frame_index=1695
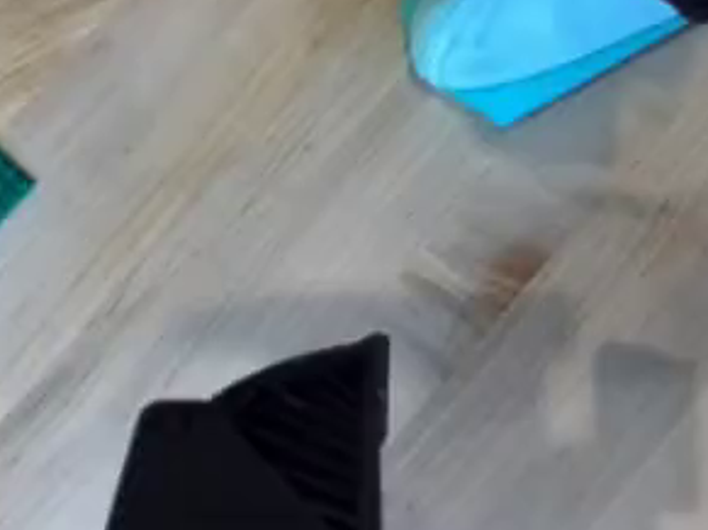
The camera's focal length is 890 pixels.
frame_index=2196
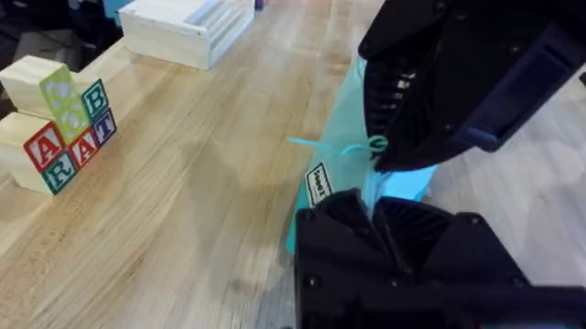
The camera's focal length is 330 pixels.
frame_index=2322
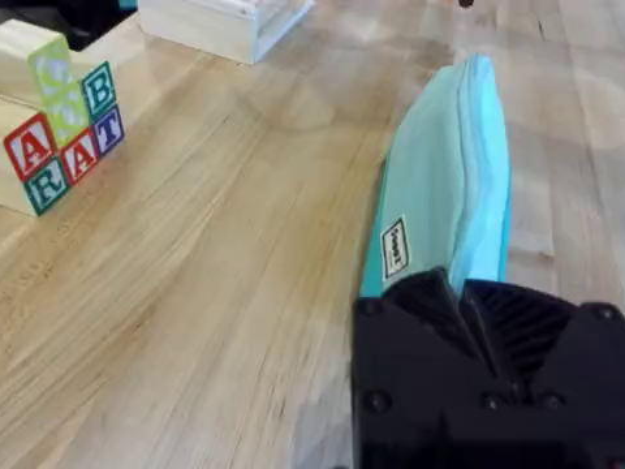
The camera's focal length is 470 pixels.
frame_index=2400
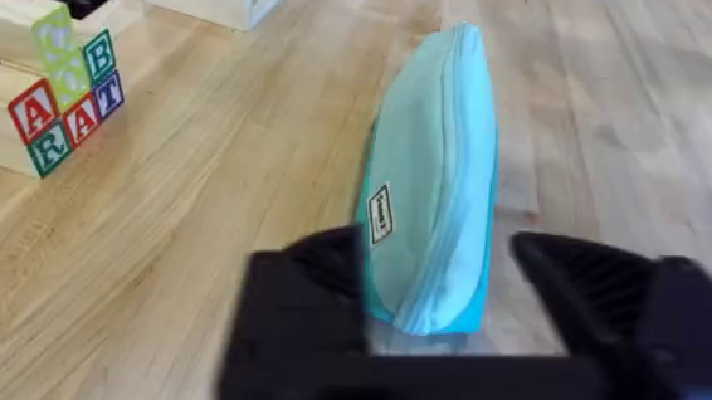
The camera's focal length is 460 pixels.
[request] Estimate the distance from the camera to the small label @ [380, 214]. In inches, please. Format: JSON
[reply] {"value_in": 9.2}
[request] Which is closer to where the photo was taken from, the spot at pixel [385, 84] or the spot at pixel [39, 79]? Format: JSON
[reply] {"value": "spot at pixel [39, 79]"}
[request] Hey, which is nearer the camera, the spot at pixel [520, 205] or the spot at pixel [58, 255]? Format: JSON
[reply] {"value": "spot at pixel [58, 255]"}
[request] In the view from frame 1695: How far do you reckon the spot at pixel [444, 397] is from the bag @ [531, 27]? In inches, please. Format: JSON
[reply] {"value_in": 6.3}
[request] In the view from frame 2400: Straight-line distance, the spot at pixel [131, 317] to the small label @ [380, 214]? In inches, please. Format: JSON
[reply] {"value_in": 5.4}
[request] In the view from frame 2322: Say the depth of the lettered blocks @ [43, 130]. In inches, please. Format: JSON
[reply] {"value_in": 10.8}
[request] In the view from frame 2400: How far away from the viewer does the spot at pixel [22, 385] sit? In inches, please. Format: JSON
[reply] {"value_in": 7.9}
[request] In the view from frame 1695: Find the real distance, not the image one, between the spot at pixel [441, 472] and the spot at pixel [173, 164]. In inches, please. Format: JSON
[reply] {"value_in": 7.3}
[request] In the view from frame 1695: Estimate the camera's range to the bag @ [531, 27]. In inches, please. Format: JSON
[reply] {"value_in": 14.3}
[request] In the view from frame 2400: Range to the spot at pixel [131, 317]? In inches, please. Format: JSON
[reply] {"value_in": 9.1}
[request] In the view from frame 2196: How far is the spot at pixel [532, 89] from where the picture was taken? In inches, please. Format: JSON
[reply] {"value_in": 5.2}
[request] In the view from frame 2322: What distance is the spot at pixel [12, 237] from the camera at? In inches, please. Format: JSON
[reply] {"value_in": 11.1}
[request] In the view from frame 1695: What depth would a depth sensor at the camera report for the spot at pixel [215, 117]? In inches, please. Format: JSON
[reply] {"value_in": 16.3}
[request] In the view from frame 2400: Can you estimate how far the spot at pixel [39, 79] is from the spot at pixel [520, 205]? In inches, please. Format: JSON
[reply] {"value_in": 12.5}
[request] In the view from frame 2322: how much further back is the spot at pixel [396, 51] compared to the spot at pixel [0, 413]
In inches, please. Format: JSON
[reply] {"value_in": 10.8}
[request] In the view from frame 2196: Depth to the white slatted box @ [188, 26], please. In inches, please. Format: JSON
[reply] {"value_in": 15.3}
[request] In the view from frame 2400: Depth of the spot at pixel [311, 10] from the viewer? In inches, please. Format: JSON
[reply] {"value_in": 18.8}
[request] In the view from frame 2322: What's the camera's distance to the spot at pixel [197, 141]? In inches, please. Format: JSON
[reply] {"value_in": 14.1}
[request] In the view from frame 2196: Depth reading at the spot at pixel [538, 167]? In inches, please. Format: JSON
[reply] {"value_in": 14.7}
